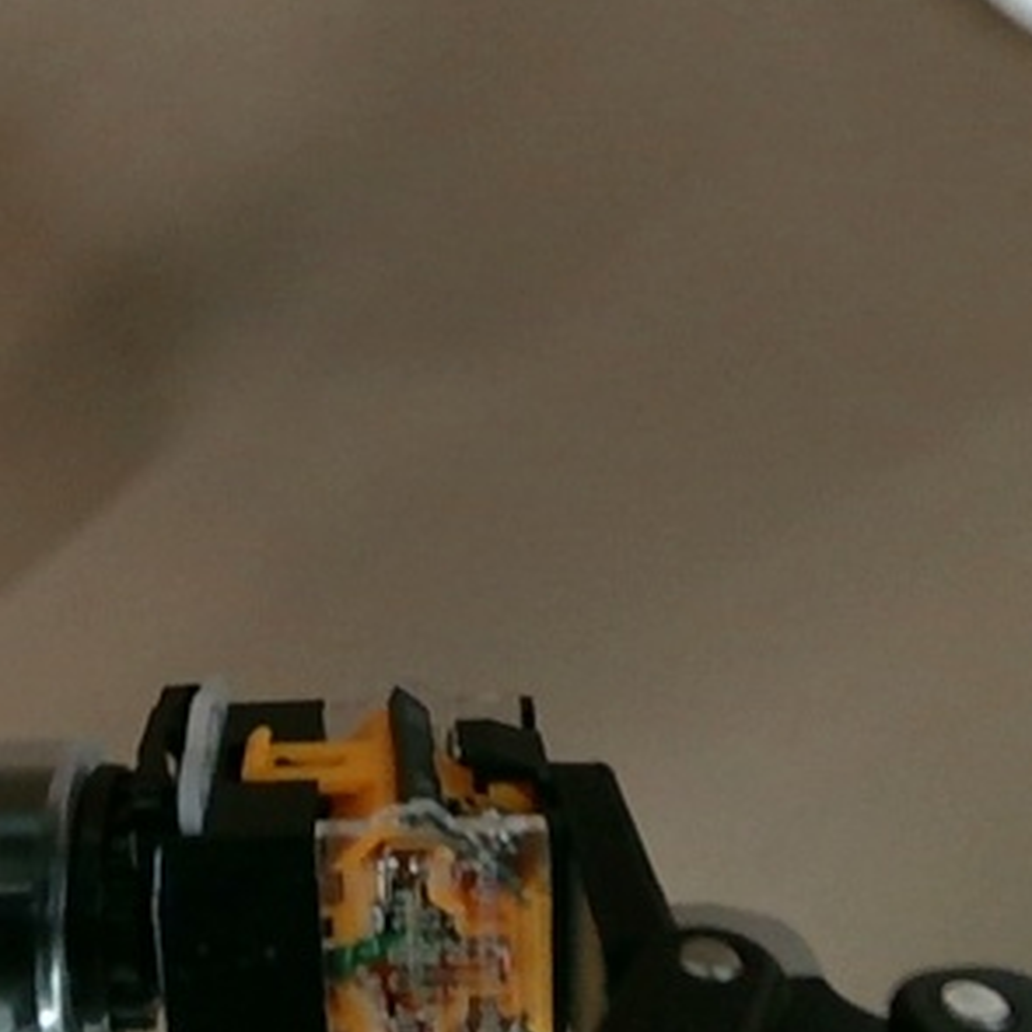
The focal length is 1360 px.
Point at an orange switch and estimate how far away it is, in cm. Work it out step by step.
Location: (365, 914)
Edge pixels: (323, 931), (547, 860)
Apparent size = √((547 − 323)² + (931 − 860)²) = 235 px
Real size ≈ 2.3 cm
Depth = focal length × real size / apparent size = 1360 × 2.3 / 235 = 13.3 cm
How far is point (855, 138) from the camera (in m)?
0.339
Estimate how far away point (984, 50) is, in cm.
32.5
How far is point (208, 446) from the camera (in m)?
0.405
